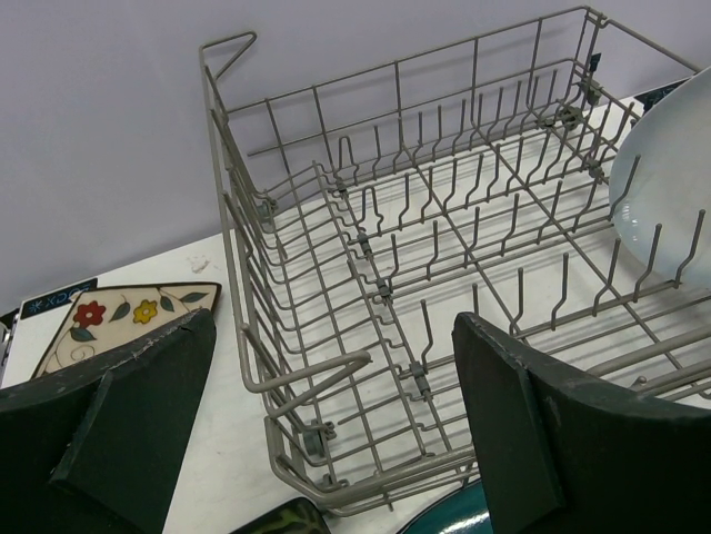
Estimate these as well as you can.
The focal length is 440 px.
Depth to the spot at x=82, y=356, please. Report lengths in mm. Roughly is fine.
533
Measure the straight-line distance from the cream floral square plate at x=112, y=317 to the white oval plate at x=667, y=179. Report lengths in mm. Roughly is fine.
659
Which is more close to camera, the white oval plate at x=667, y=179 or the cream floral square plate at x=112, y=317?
white oval plate
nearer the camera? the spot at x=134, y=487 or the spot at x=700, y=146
spot at x=134, y=487
